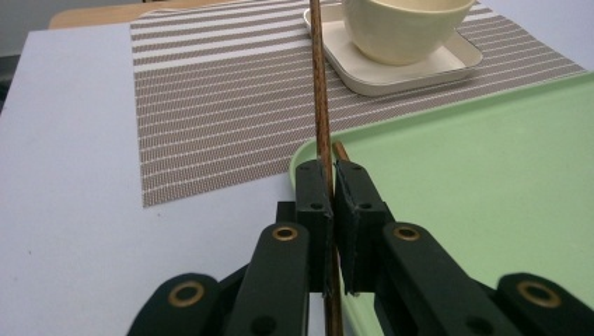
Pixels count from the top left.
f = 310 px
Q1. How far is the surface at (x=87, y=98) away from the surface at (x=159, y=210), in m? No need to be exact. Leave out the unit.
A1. 0.14

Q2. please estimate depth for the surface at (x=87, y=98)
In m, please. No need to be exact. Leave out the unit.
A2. 0.26

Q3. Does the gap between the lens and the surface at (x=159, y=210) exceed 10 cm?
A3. yep

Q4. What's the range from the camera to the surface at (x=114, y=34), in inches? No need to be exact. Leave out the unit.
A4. 13

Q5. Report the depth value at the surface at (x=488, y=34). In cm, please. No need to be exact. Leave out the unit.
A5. 36

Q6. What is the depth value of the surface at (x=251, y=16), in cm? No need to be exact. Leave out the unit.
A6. 36

